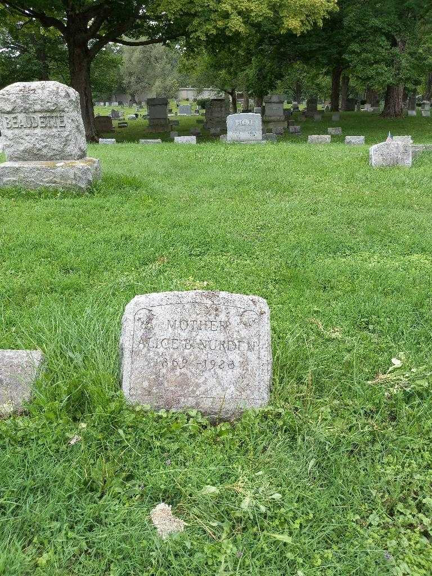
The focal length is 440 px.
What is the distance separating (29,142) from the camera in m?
7.66

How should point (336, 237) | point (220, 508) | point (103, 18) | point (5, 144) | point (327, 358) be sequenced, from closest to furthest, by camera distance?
1. point (220, 508)
2. point (327, 358)
3. point (336, 237)
4. point (5, 144)
5. point (103, 18)

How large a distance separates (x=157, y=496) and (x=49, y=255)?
3.40m

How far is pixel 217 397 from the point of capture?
9.05 feet

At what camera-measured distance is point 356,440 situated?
2.57 m

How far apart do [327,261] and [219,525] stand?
3.29m

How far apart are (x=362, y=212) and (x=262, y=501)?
16.7 ft

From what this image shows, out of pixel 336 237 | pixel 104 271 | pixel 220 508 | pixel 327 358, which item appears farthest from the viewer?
pixel 336 237

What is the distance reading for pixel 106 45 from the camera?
30.9m

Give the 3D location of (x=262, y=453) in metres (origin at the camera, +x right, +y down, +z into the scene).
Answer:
(0.27, 0.95, 2.53)

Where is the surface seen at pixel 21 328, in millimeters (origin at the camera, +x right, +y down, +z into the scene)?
(-1490, 312, 3371)

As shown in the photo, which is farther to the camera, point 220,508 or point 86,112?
point 86,112

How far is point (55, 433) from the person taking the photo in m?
2.51

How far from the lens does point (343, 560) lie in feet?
6.65

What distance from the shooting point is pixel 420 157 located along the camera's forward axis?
35.0ft

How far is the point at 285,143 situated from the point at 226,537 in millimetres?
13629

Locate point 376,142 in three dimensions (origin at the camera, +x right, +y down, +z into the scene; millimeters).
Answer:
(6104, -5548, 16766)

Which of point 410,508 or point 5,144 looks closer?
point 410,508

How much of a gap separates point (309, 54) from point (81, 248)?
19.7m

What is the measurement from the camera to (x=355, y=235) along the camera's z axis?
5680mm

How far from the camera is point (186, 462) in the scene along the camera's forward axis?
8.00ft

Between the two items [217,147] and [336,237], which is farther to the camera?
[217,147]

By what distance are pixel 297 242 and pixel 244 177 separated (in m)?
3.49
